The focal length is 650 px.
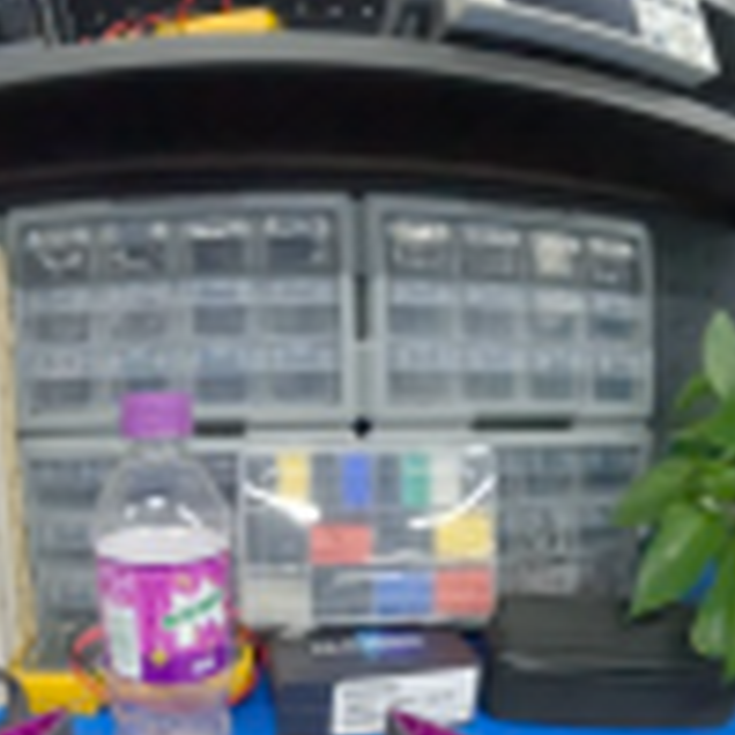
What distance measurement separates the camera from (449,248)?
52.5 cm

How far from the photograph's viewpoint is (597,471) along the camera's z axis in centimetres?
56.3

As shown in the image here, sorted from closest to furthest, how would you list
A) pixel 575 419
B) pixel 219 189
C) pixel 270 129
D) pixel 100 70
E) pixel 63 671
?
pixel 100 70 → pixel 63 671 → pixel 270 129 → pixel 575 419 → pixel 219 189

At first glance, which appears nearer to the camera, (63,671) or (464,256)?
(63,671)

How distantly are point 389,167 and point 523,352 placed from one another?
0.245 m

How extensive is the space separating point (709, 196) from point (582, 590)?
47.3cm

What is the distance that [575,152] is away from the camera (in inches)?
21.78

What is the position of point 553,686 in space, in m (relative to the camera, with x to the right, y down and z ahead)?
(0.135, 0.204, 0.387)

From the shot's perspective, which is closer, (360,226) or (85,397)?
(85,397)

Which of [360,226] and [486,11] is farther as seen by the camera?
[360,226]

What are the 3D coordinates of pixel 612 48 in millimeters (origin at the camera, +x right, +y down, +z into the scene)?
(180, -222, 383)

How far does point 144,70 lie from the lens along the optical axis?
0.351 metres

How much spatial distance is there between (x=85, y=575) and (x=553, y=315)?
0.451 metres

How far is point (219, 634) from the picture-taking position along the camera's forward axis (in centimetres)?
25.5

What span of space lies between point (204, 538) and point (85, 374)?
0.910 feet

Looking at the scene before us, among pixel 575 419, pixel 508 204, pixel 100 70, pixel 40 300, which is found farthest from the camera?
pixel 508 204

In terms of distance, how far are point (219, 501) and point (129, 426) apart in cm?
5.0

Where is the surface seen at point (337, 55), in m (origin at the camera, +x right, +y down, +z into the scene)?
(-0.008, -0.192, 0.366)

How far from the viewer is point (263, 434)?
497mm

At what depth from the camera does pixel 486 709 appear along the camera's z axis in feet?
1.371

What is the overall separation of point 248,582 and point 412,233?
0.973ft

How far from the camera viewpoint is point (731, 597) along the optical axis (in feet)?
1.137

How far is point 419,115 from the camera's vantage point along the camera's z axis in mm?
477
